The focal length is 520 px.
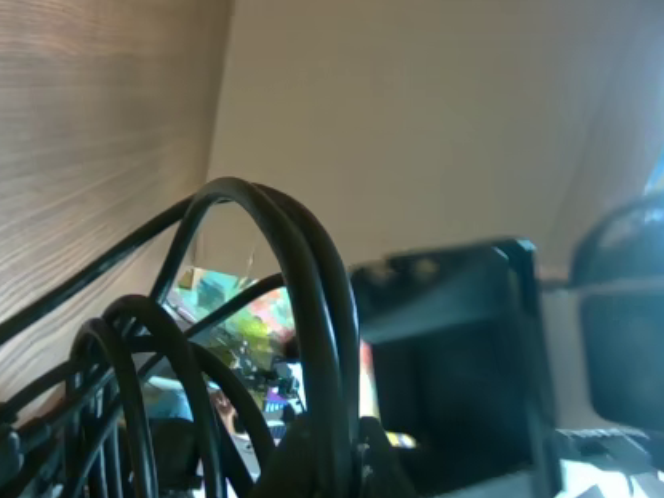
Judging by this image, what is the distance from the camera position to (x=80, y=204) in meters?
0.480

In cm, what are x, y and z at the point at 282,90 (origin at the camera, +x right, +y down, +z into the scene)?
(-8.4, -27.1, 89.3)

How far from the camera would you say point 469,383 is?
0.190 meters

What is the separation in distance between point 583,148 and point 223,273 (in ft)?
2.327

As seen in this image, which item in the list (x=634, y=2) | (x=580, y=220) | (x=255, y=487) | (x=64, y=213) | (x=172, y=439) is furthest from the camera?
(x=580, y=220)

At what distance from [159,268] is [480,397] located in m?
0.673

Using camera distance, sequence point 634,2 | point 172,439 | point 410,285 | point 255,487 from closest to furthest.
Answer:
point 255,487
point 410,285
point 172,439
point 634,2

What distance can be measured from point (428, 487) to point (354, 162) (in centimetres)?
79.8

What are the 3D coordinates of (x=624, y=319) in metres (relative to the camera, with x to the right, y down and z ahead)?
(0.088, 0.021, 0.153)

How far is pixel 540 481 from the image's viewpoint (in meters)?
0.170

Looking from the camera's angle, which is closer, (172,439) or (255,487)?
(255,487)

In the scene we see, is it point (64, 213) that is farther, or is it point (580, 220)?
point (580, 220)

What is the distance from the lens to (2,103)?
335 mm

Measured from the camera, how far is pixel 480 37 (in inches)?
33.20

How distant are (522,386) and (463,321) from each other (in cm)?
3.1

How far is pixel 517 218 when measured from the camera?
95.6cm

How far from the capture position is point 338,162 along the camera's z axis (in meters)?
0.927

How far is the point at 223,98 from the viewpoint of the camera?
2.972 ft

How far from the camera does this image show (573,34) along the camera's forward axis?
83.5 cm

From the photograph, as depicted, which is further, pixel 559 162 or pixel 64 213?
pixel 559 162

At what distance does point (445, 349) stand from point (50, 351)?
42.7cm

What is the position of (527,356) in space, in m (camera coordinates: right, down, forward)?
(0.067, 0.037, 0.176)

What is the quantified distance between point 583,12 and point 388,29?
0.312 meters
